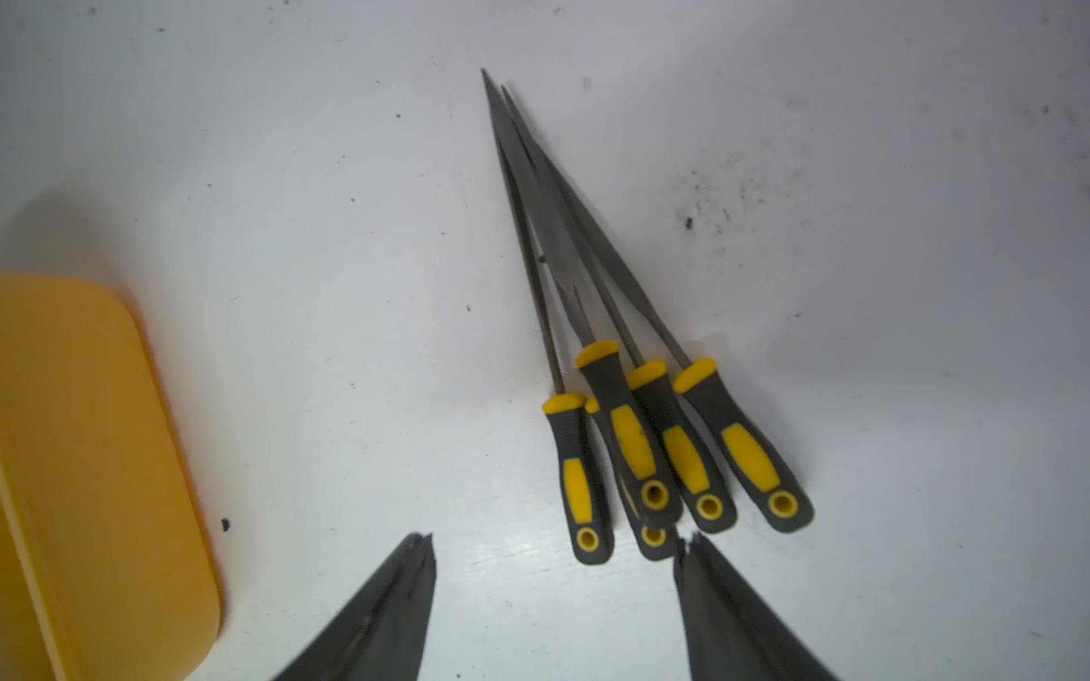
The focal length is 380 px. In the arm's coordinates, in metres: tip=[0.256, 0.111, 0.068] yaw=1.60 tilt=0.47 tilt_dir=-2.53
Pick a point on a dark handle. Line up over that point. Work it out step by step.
Dark handle: pixel (755, 459)
Going straight down, the gripper lands at: (582, 476)
Offset right in the picture ≈ 0.057 m
Offset up in the picture ≈ 0.012 m
Picture right, in the arm's axes = (cos(yaw), sin(yaw)) = (cos(1.60), sin(1.60)) = (-0.029, 1.000)
Picture up, in the arm's axes = (-sin(yaw), cos(yaw)) = (-1.000, -0.029)
Move = offset right * picture right + offset up * picture up = 0.057 * (-0.029, 1.000) + 0.012 * (-1.000, -0.029) = (-0.014, 0.057) m
New position = tip + move = (0.256, 0.111) + (-0.014, 0.057) = (0.242, 0.168) m
Length of the move = sqrt((-0.014)^2 + 0.057^2) = 0.059 m
Lined up to begin with (within 0.02 m)? 0.059 >= 0.02, so no
